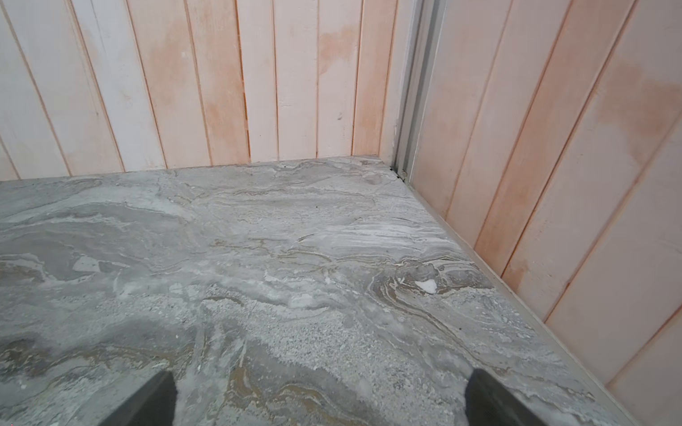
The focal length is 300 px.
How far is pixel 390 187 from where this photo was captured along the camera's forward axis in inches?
18.93

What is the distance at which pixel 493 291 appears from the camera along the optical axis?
0.317 metres

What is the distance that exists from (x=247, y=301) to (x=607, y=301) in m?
0.335

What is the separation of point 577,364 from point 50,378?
463 mm

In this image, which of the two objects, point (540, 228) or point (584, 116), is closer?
point (584, 116)

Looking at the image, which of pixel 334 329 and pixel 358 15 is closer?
pixel 334 329

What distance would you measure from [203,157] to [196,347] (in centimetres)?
33.9

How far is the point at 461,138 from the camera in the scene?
45.7cm

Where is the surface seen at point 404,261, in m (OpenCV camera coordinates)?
(0.069, 0.052, 0.342)

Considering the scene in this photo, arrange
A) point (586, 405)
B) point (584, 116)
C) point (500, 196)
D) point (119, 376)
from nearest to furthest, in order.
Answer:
point (119, 376) → point (586, 405) → point (584, 116) → point (500, 196)

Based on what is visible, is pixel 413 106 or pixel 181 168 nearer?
pixel 181 168

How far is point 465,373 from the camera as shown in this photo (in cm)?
24.2

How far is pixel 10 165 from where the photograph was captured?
413 millimetres

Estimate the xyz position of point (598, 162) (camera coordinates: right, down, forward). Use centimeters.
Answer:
(23.5, -4.4, 29.4)

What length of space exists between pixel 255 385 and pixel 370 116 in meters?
0.447

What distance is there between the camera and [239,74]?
0.454m

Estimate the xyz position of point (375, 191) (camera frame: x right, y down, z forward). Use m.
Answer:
(0.050, -0.031, 0.468)

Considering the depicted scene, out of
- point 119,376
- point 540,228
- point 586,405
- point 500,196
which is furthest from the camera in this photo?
point 500,196

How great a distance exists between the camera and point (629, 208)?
0.902ft

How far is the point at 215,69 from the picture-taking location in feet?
1.444

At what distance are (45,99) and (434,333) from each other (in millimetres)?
571

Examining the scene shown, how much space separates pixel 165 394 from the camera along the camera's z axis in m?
0.081

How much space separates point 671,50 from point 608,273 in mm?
172
